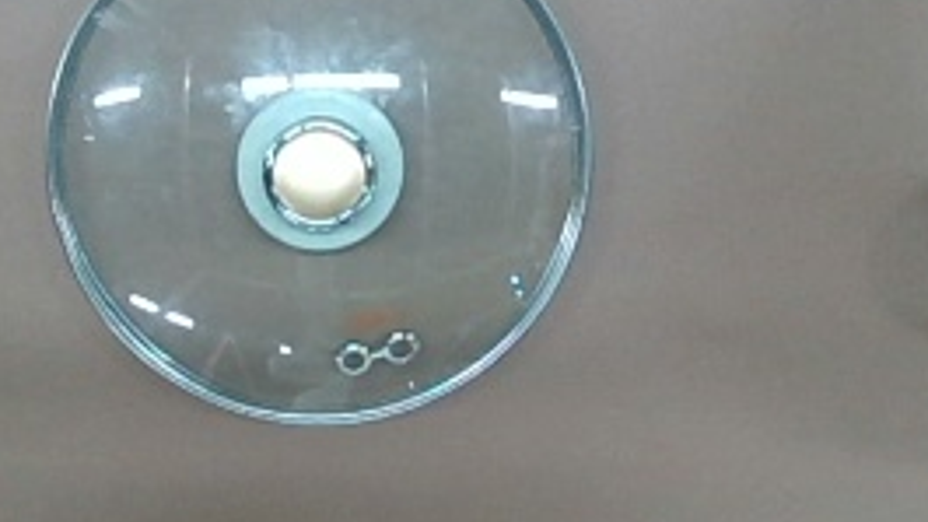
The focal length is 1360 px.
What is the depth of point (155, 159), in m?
0.602
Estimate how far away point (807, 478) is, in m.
0.624
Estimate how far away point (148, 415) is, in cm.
61.4
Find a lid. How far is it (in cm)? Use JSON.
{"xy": [323, 127], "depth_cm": 55.2}
